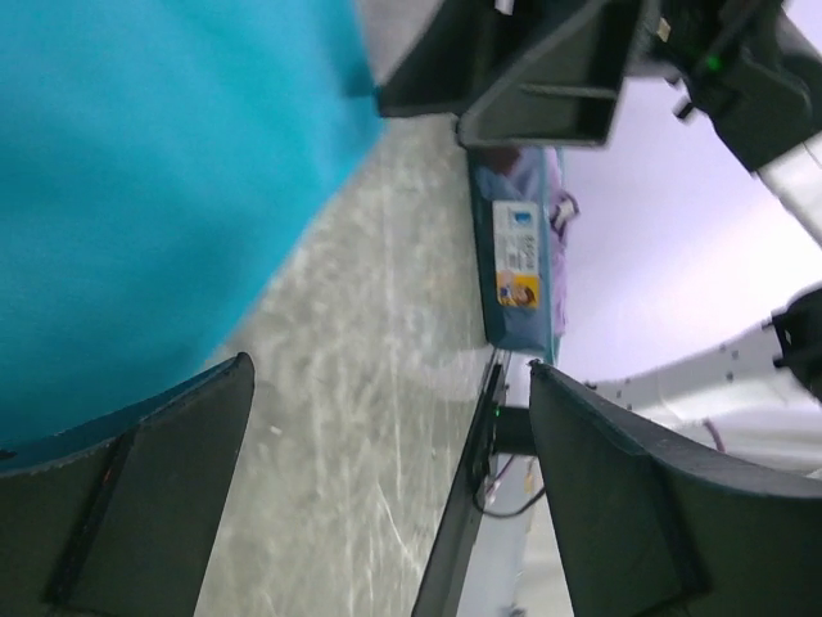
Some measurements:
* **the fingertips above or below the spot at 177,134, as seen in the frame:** below
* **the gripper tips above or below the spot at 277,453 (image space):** above
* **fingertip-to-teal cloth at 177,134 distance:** 10.2 cm
